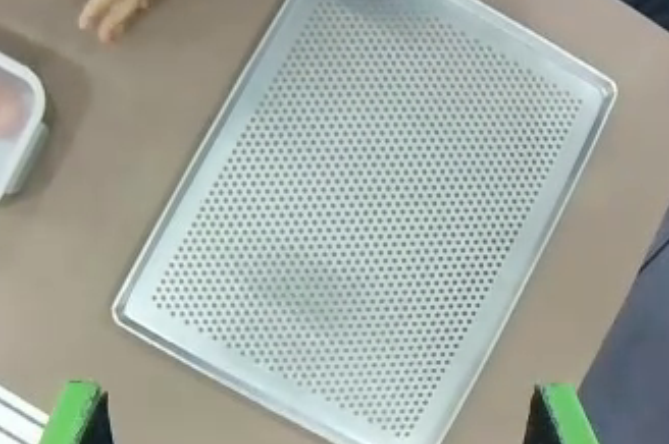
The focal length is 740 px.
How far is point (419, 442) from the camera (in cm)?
62.5
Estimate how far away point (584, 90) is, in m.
0.652
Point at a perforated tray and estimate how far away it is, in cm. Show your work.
Location: (335, 265)
Edges: (261, 401), (480, 4)
Apparent size = sqrt((480 - 261)^2 + (401 - 4)^2) = 453 px
Physical size ≈ 40.7 cm
Depth = focal length * physical size / apparent size = 740 * 40.7 / 453 = 66.5 cm
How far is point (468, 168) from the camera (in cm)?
64.4
